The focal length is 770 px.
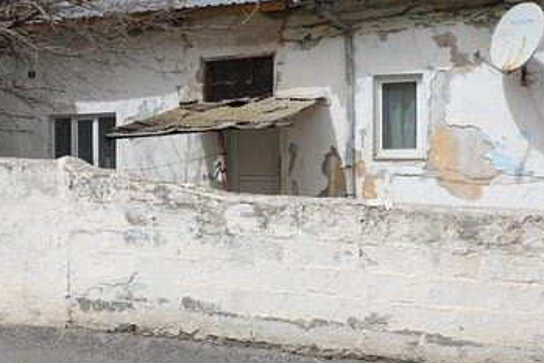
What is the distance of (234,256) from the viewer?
5491 mm

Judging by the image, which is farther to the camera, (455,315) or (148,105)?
(148,105)

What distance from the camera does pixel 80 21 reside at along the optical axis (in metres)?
10.1

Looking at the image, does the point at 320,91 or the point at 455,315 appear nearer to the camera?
the point at 455,315

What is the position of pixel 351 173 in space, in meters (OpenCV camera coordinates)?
(1.04, -0.10, 10.22)

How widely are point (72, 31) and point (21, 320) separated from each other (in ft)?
18.0

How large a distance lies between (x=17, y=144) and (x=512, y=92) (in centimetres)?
776

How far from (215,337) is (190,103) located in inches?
239

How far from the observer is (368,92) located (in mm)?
10056

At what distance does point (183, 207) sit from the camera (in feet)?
18.4

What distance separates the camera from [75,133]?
1230 centimetres

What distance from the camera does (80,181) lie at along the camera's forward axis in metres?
5.90

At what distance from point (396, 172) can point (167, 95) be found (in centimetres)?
363

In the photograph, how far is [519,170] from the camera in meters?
9.32

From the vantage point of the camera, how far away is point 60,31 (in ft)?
34.3

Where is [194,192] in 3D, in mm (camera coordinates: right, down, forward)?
(-573, 80, 5601)

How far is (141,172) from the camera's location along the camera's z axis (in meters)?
11.9

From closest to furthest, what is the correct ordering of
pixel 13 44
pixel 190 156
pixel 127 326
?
pixel 127 326 < pixel 13 44 < pixel 190 156

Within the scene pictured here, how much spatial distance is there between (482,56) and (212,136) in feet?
12.7

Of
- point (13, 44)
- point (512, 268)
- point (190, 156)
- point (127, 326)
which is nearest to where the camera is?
point (512, 268)

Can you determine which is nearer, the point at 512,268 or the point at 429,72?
the point at 512,268

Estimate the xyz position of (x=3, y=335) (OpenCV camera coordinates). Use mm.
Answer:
(-2113, 1218, 5918)

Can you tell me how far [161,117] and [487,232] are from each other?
5954mm
